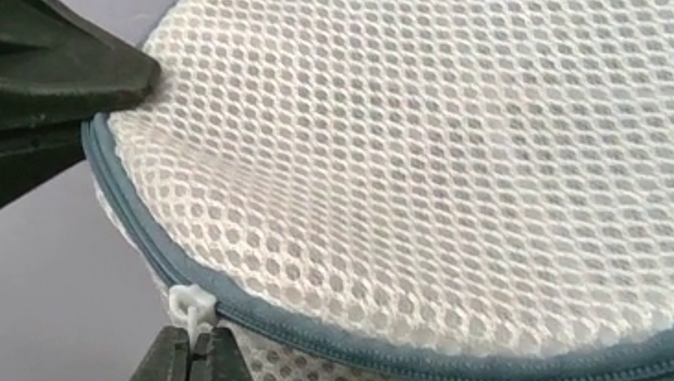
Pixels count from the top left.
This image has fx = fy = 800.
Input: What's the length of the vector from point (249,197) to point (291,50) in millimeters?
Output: 46
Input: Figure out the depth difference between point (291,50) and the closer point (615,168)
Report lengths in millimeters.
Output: 30
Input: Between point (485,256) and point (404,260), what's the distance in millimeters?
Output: 15
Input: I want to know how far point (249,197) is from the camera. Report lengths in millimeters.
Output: 157
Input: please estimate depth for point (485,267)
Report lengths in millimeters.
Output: 147
